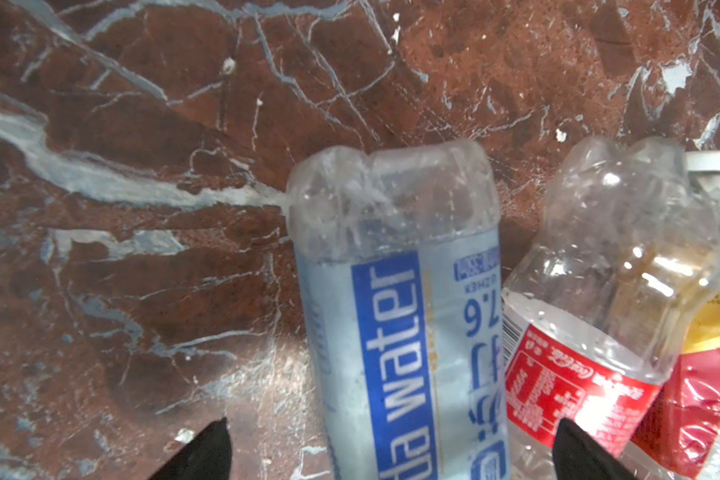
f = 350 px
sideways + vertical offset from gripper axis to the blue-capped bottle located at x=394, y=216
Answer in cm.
0.2 to the right; 5.8 up
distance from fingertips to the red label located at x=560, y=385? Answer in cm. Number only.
6.0
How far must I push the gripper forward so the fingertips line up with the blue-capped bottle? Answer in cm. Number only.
1.0
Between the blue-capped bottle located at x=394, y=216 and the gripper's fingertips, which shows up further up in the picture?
the blue-capped bottle located at x=394, y=216
